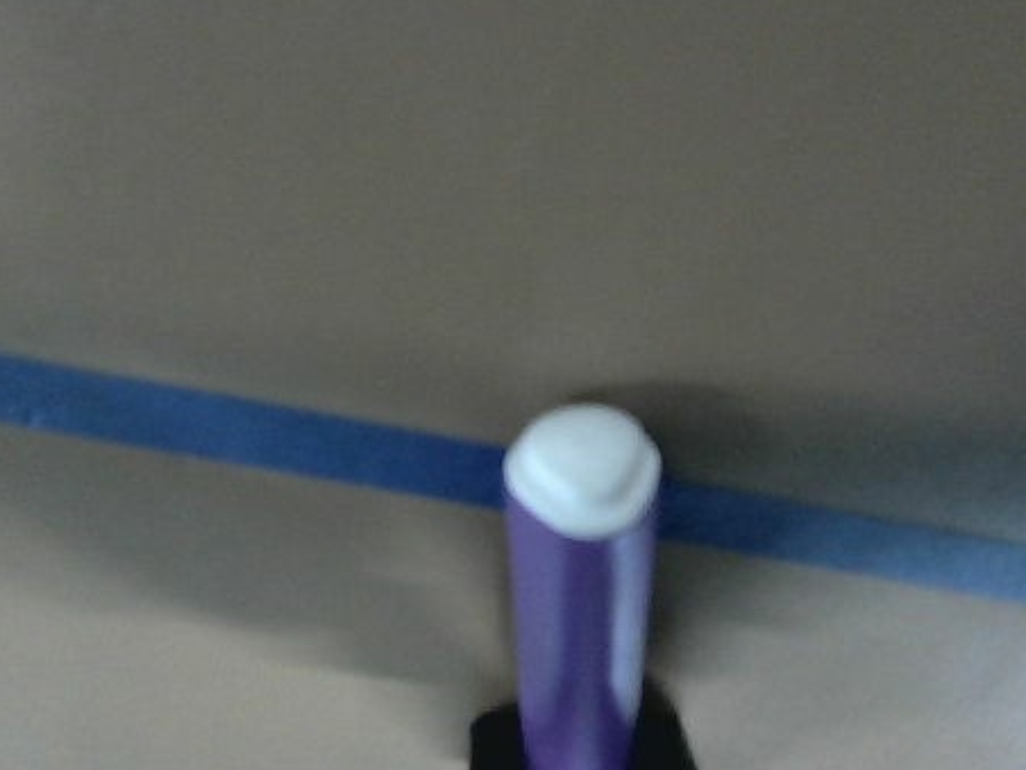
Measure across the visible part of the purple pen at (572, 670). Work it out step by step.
Physical size ≈ 1.5 cm
Edges: (518, 670), (641, 670)
Size in pixels = 641 - 518 = 123 px
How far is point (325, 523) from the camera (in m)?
0.13
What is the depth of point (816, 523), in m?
0.13
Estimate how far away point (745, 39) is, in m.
0.09
